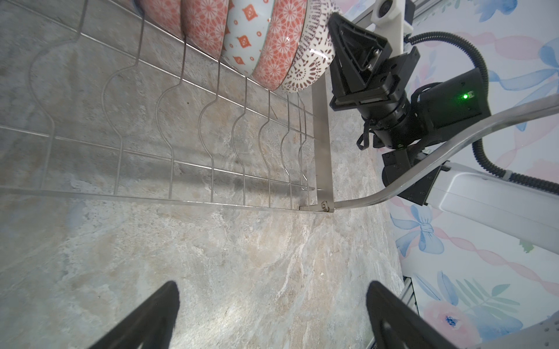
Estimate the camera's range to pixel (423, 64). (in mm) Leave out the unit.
564

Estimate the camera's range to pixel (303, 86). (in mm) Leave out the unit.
254

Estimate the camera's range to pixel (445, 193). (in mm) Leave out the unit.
260

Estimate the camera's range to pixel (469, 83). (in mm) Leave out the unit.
222

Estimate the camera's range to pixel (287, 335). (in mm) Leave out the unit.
285

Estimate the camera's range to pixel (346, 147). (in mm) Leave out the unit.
491

